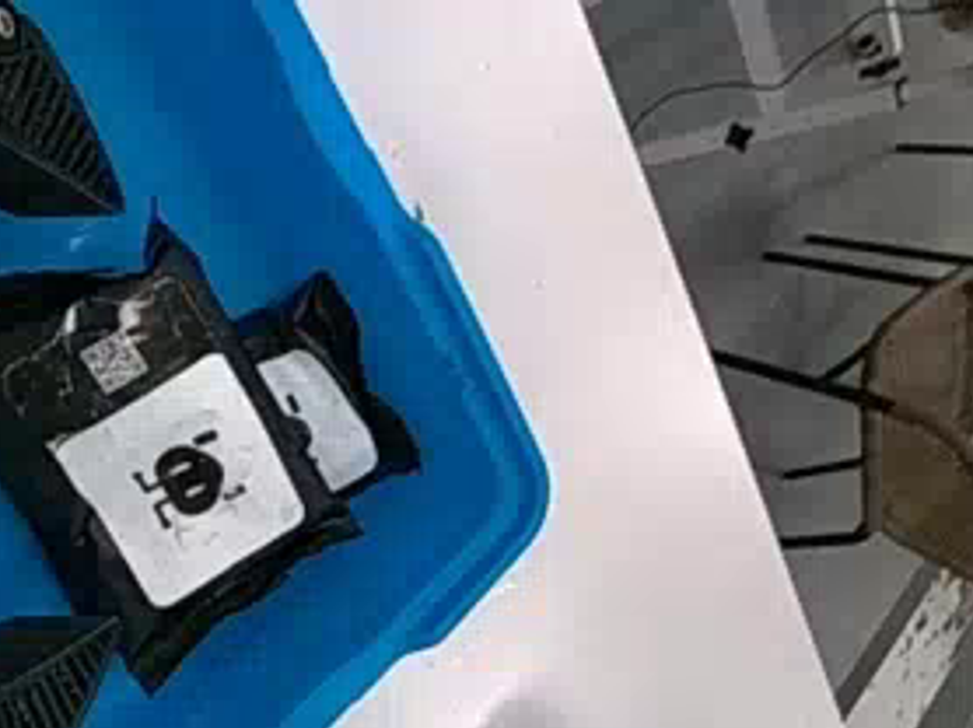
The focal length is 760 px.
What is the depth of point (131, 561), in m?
0.24
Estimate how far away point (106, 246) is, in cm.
26.0
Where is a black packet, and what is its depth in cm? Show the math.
Pixel: (148, 453)
Edge pixels: (32, 275), (247, 603)
Size in pixels = √((247 − 32)² + (603 − 275)²) = 392 px
Physical size ≈ 12.8 cm
Depth = focal length × physical size / size in pixels = 760 × 12.8 / 392 = 24.8 cm
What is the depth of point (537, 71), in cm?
36.0
